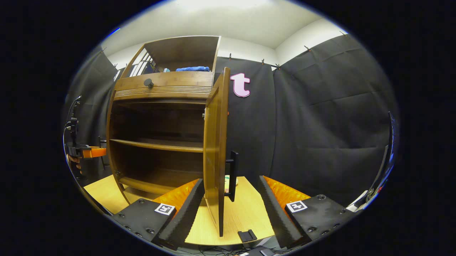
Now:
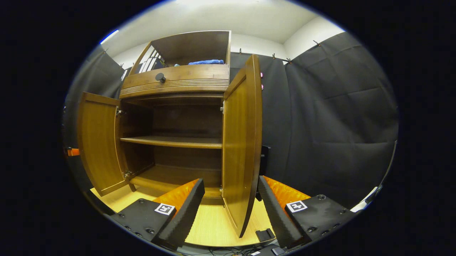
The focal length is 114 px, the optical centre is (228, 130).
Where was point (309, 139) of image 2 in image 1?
[293, 144]
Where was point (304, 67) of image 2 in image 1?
[292, 73]
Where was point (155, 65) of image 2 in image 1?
[145, 69]
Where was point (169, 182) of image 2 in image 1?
[156, 183]
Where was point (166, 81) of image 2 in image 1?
[154, 86]
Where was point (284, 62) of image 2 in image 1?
[273, 68]
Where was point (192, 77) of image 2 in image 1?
[178, 84]
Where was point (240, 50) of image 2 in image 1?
[230, 55]
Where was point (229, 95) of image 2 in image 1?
[209, 102]
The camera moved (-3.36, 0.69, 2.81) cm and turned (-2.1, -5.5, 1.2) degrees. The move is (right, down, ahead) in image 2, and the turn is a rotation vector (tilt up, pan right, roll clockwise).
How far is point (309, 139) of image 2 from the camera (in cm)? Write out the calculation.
Same point in image 1: (293, 144)
Lens distortion: too large to triangulate
Estimated depth ≈ 76.7 cm
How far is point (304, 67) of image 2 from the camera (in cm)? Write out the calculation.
Same point in image 1: (292, 73)
Lens distortion: too large to triangulate
Estimated depth ≈ 75.7 cm
